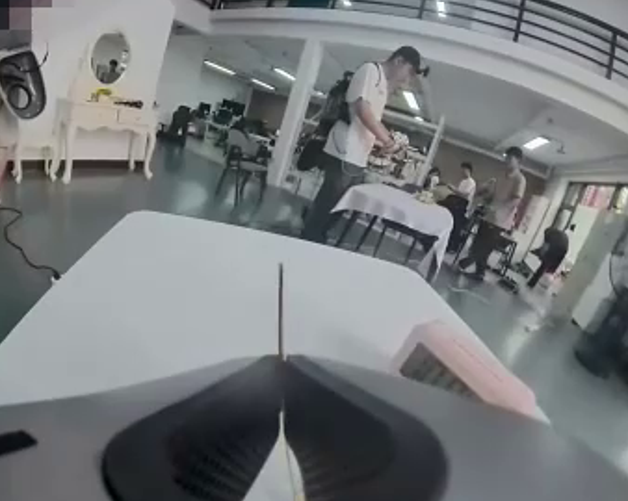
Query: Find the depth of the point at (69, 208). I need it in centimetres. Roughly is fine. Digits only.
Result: 168
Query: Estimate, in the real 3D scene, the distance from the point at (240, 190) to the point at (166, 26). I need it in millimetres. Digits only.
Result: 2228
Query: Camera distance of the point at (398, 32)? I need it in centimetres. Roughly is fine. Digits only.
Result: 297
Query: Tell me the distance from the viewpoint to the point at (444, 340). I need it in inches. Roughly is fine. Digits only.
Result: 11
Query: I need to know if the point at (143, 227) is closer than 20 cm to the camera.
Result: no
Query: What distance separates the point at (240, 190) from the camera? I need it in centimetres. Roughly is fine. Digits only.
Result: 332
